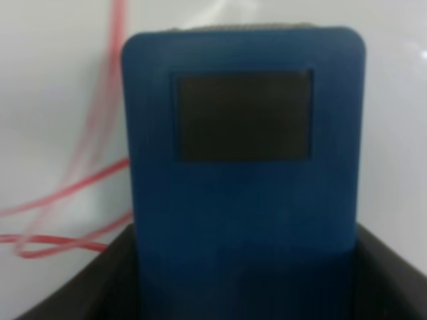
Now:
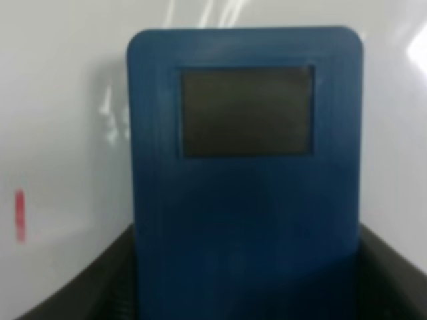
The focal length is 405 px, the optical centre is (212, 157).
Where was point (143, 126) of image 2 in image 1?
moved
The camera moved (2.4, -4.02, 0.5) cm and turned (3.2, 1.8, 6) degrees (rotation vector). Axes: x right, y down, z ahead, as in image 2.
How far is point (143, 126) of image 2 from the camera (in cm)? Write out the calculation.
In image 1: it moved, so can't triangulate
Depth: about 8.9 cm
